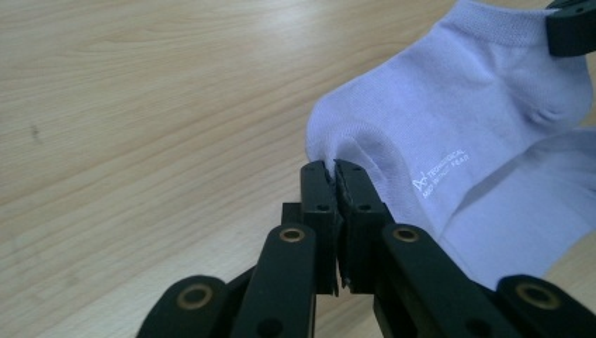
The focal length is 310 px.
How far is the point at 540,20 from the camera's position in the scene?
136 mm

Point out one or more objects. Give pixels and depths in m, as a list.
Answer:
- fabric (437, 119): 0.146 m

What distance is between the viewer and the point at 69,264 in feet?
0.507

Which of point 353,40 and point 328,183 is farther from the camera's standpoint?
point 353,40

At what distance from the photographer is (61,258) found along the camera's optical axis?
0.509 ft

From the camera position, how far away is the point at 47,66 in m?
0.212

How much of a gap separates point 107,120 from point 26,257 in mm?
89

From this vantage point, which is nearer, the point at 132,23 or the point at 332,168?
the point at 332,168

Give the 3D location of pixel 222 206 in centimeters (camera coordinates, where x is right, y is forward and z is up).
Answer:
(-4.3, 17.7, -2.2)

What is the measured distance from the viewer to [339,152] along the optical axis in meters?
0.112

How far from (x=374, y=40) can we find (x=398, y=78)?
0.130 metres

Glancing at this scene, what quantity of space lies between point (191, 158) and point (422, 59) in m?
0.142

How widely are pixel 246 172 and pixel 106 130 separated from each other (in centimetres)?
9.5

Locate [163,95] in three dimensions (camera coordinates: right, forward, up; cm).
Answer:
(-9.2, 21.1, 5.1)

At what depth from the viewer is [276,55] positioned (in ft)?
0.786

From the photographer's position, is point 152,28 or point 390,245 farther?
point 152,28

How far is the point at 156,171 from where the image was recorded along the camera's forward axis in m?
0.183

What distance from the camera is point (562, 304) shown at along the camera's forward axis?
0.176ft
